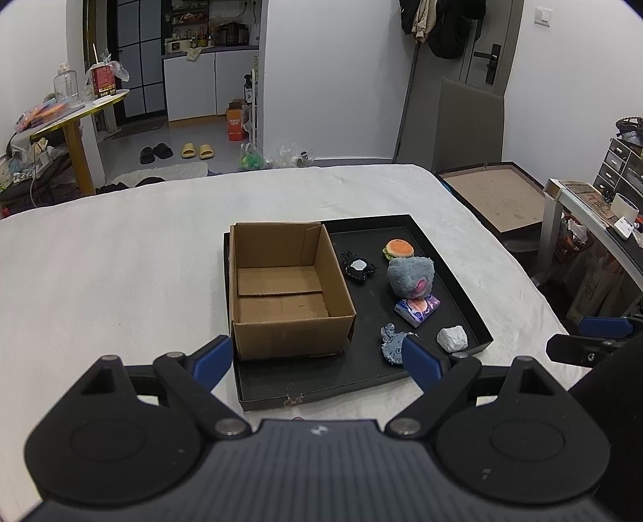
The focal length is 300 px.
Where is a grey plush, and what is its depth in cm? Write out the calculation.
Pixel: (407, 272)
Endpoints: (410, 257), (410, 298)
Span in the image = 298 − 257 = 41 px
Actual span ≈ 6.5 cm
Distance from the camera = focal length × actual span ÷ span in the image = 300 × 6.5 ÷ 41 = 47.6 cm
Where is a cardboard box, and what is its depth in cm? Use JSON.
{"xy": [291, 305], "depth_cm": 45.9}
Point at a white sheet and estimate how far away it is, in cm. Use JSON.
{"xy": [117, 272], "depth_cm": 50.2}
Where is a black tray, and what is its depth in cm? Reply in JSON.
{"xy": [273, 383], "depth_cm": 37.5}
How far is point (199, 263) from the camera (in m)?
0.544
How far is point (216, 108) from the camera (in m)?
2.402
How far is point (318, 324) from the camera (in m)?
0.342
